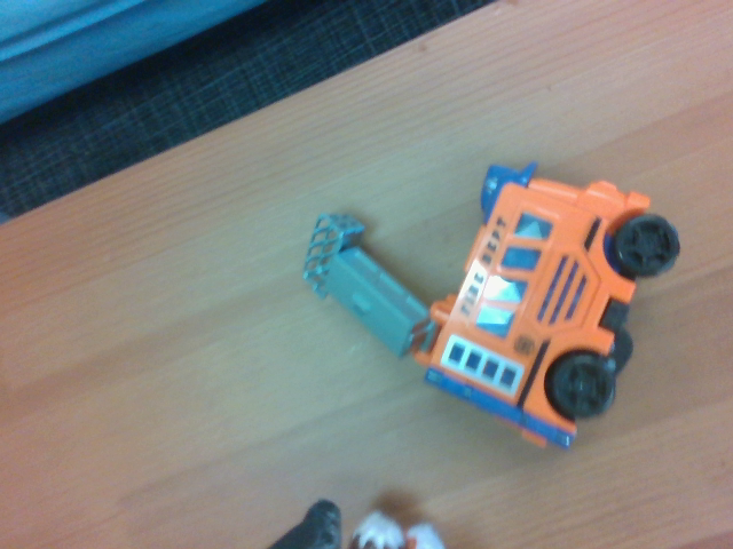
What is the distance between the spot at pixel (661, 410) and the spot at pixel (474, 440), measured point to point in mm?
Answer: Around 70 millimetres, point to point.
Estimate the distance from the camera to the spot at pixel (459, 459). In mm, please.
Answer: The depth is 271 millimetres.
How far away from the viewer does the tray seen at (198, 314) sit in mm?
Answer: I'd need a view that shows the tray, and this one doesn't.
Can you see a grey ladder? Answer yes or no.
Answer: yes
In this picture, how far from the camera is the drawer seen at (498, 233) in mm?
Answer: This photo doesn't show any drawer.
